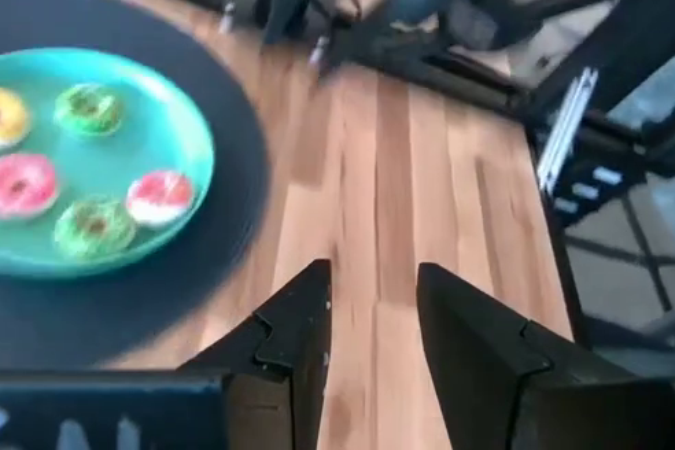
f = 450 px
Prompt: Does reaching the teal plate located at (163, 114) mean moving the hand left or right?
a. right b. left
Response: b

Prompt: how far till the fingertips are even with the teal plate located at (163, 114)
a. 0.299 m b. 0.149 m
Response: a

